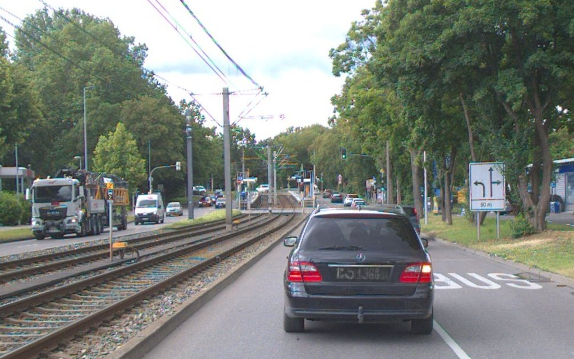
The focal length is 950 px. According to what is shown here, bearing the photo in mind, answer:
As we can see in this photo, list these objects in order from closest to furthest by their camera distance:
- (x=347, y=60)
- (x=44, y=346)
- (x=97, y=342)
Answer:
(x=44, y=346)
(x=97, y=342)
(x=347, y=60)

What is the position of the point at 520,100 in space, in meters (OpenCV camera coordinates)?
(7.17, -2.33, 28.75)

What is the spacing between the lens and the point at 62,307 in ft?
46.7

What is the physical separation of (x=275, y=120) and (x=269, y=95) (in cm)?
137

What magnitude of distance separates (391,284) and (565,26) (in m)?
21.3

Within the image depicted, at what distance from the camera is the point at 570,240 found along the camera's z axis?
1046 inches

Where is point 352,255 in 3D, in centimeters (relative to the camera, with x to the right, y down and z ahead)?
(71, 78, 1022)

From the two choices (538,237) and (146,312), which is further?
(538,237)

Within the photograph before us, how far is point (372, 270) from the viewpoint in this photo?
10192mm

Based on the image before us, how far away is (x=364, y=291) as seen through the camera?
401 inches

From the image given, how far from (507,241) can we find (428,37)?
699 centimetres

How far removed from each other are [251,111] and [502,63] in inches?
841

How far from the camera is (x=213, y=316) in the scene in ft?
42.2

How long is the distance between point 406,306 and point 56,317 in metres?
5.30

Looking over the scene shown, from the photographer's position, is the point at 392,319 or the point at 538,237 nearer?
the point at 392,319

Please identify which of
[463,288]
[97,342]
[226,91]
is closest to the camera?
[97,342]

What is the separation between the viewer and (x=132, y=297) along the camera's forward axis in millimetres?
15627

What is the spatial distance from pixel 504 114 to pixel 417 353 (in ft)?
81.5

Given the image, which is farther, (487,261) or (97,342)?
(487,261)

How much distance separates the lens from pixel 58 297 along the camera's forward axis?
49.0 ft

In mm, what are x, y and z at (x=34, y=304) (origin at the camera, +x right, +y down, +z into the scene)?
(-3655, 1734, 13970)

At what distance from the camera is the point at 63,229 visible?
50719 millimetres

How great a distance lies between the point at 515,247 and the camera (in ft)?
91.6
